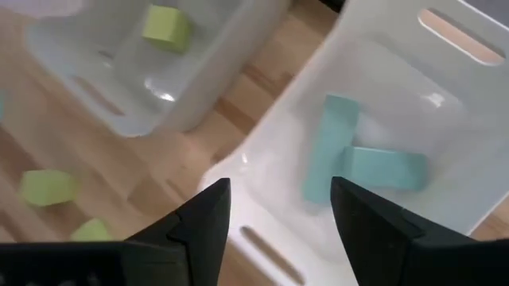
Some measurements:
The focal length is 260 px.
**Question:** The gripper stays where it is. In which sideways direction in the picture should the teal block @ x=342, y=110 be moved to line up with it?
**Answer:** left

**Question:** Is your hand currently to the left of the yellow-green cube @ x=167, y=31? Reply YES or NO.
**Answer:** NO

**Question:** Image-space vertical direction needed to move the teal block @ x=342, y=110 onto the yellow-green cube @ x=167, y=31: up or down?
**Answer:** up

